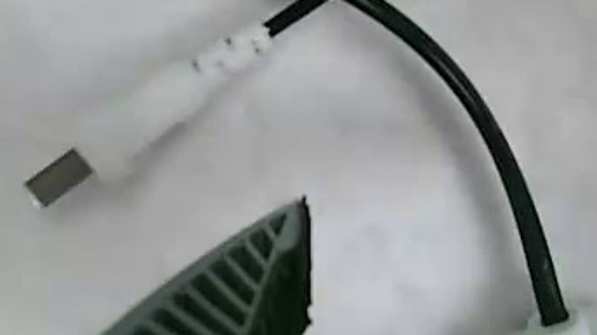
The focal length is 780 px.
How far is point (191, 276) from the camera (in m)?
0.102
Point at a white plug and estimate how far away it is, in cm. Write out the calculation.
Pixel: (122, 129)
Edge pixels: (31, 195), (270, 37)
Span in pixels = sqrt((270 - 31)^2 + (195 - 37)^2) = 287 px
Real span: about 5.2 cm
Distance from the camera = focal length * real span / span in pixels = 780 * 5.2 / 287 = 14.1 cm
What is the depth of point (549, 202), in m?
0.164
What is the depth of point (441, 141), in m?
0.160
